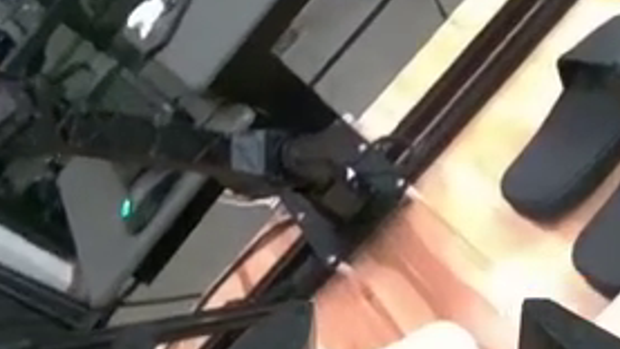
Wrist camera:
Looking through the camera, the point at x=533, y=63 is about 29.6 inches away.
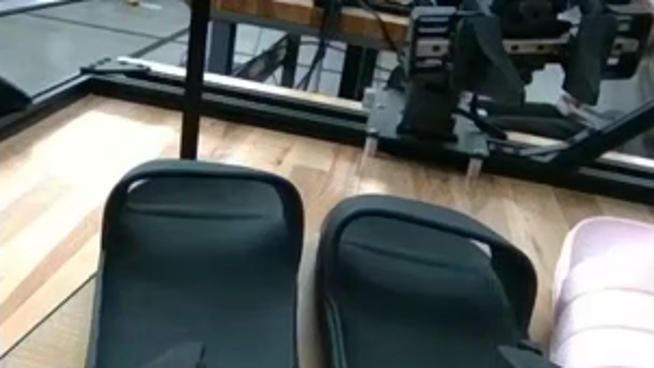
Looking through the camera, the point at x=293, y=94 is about 33.6 inches away.
